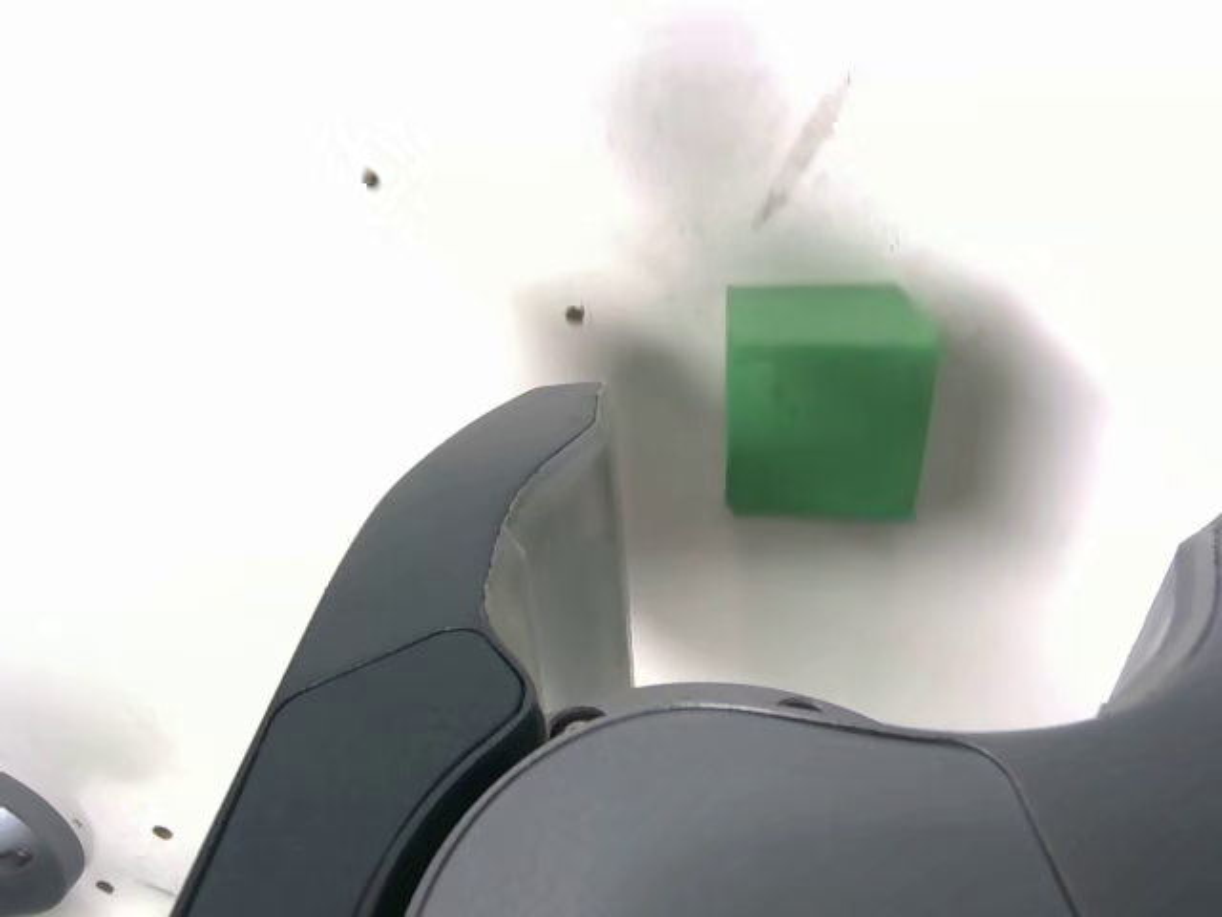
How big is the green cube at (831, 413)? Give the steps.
Physical size ~ 5.1 cm
Edge pixels: (829, 515), (834, 288)
Apparent size = sqrt((834 - 829)**2 + (515 - 288)**2) = 227 px
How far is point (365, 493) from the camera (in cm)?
22.0
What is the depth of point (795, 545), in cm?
20.9
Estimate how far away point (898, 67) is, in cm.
15.1
